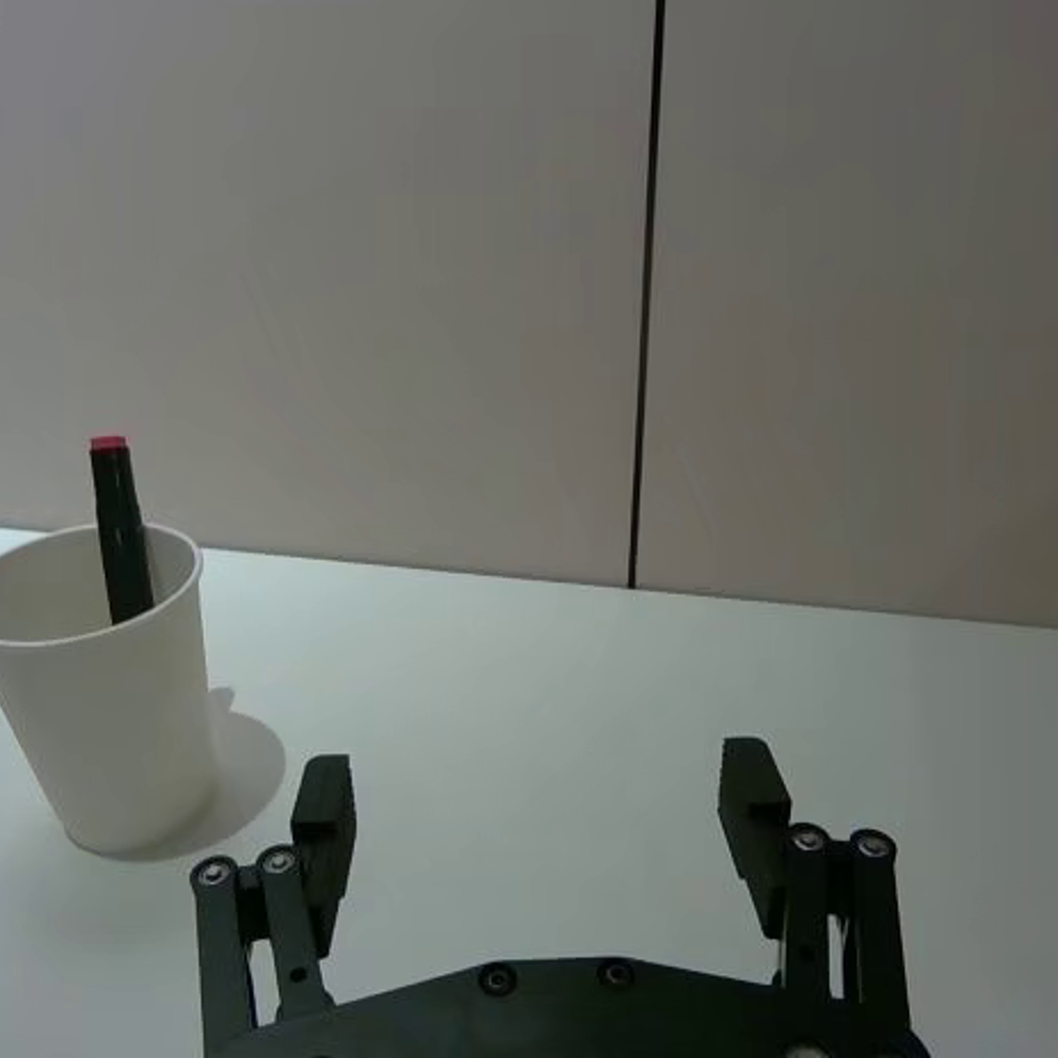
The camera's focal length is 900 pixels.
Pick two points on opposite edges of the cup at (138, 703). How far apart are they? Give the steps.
Real size: about 13.4 cm
Endpoints: (46, 536), (200, 814)
Size in the image = sqrt((200 - 46)^2 + (814 - 536)^2) = 318 px
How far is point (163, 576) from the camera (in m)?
0.380
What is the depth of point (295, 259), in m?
0.495
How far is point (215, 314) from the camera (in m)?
0.519
